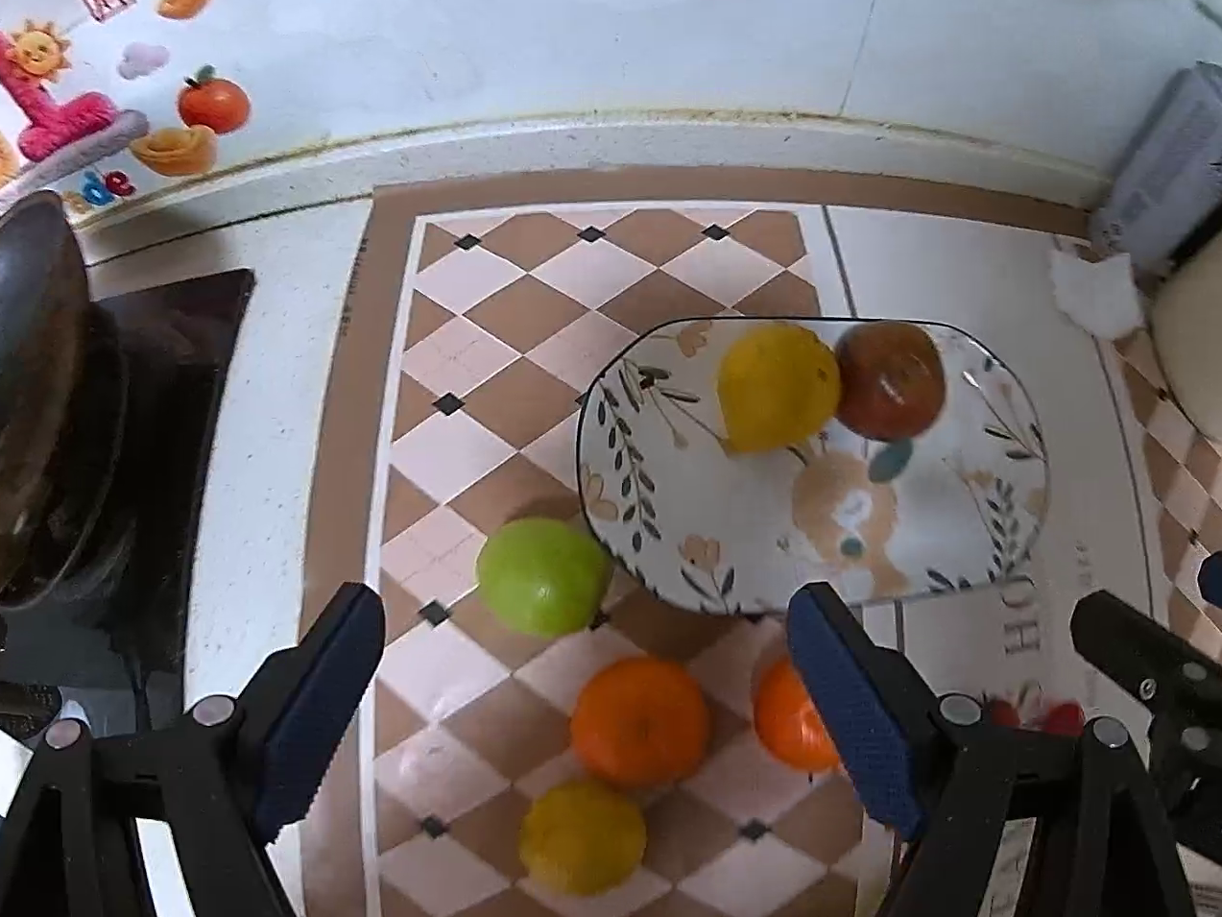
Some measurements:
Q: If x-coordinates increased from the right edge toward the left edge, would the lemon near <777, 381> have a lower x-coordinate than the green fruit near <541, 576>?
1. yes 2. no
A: 1
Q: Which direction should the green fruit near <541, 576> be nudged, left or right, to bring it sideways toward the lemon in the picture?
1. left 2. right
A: 2
